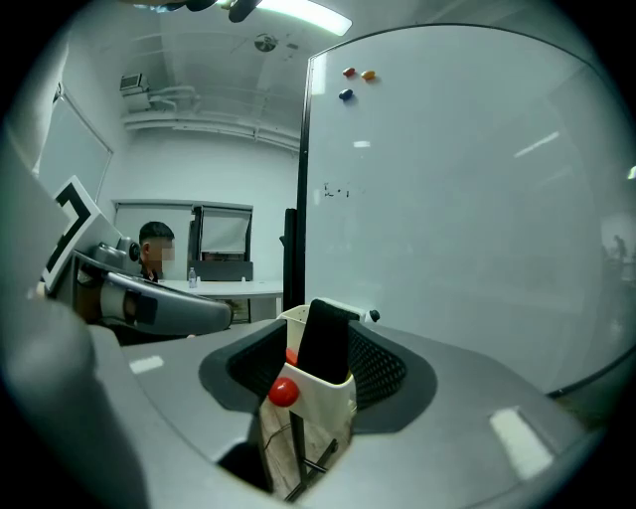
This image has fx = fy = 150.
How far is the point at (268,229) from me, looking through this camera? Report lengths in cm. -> 203.2cm or so.
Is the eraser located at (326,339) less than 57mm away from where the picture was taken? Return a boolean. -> false
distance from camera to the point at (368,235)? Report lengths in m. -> Roughly 0.195m from the viewpoint.
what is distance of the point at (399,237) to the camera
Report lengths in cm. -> The camera is 17.3cm from the point at (399,237).
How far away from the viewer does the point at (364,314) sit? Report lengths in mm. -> 126mm.
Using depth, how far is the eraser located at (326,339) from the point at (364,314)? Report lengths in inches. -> They're about 1.6in apart.
